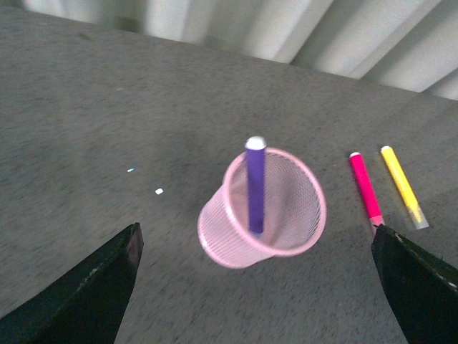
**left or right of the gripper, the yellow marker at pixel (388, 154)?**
right

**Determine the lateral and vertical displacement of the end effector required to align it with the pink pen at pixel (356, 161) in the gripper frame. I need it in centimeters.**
17.7 cm right and 11.9 cm down

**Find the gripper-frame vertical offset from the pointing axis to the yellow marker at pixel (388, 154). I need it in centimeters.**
12.2 cm down

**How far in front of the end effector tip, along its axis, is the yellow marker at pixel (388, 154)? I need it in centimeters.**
32.2 cm

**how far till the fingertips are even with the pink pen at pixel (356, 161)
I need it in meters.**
0.290 m

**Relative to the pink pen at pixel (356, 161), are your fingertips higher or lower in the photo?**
lower

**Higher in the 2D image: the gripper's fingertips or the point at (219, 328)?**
the gripper's fingertips

